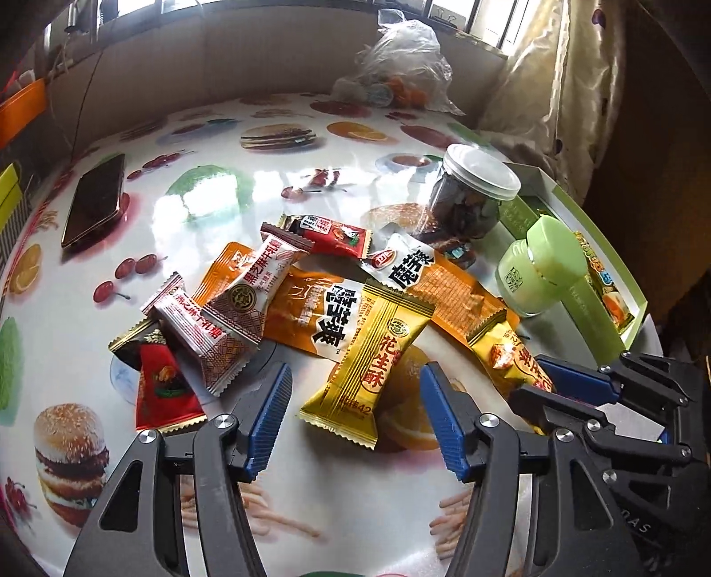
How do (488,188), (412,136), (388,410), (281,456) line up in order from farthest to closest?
(412,136)
(488,188)
(388,410)
(281,456)

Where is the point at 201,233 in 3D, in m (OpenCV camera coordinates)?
(-0.113, -0.048, 0.177)

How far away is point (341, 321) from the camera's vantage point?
150 mm

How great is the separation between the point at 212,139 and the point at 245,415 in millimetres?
331

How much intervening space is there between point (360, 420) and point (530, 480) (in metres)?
0.12

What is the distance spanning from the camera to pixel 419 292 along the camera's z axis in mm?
169

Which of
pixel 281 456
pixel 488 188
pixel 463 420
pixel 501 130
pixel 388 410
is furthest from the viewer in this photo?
pixel 501 130

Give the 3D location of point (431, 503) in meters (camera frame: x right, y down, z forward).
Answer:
(0.040, 0.105, 0.107)

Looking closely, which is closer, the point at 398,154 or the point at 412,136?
the point at 398,154

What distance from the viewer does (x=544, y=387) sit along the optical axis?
0.11m

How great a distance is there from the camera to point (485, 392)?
0.478 ft

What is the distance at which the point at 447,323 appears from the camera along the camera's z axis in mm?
160

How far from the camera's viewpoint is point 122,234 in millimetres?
165

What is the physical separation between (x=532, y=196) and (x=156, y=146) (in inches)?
20.22

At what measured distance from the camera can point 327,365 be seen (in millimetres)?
141

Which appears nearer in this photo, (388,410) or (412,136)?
(388,410)

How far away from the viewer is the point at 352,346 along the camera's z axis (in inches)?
4.90

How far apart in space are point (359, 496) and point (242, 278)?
122 mm

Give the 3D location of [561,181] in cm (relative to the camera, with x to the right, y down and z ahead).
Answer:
(54.5, -30.5, 51.2)

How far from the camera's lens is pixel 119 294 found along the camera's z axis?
13.8 cm

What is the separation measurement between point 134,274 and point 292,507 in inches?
7.07

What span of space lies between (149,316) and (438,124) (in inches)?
19.37

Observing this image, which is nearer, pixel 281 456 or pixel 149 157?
pixel 281 456
